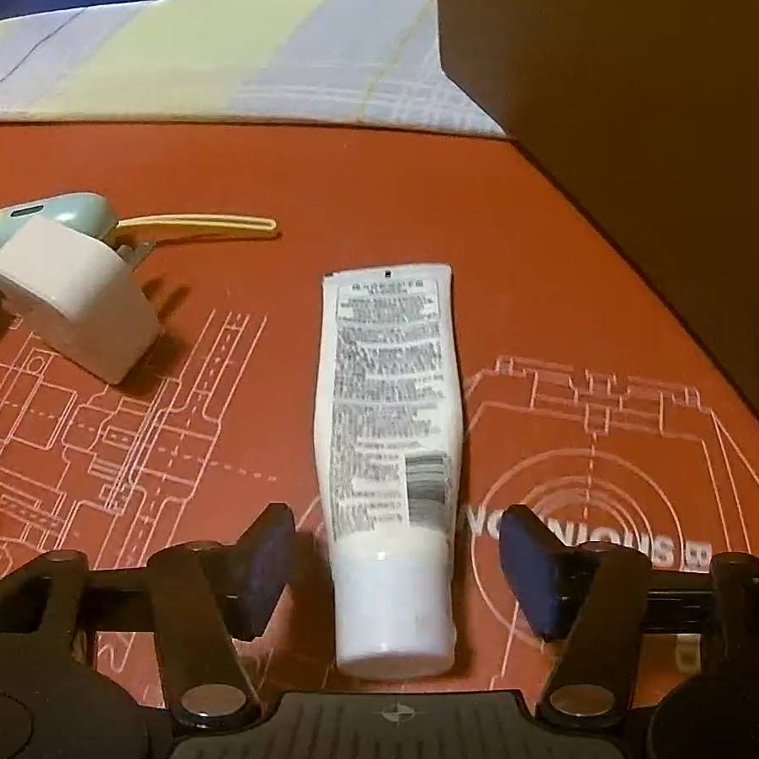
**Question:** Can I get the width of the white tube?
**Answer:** 0.033 m

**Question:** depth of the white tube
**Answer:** 0.154 m

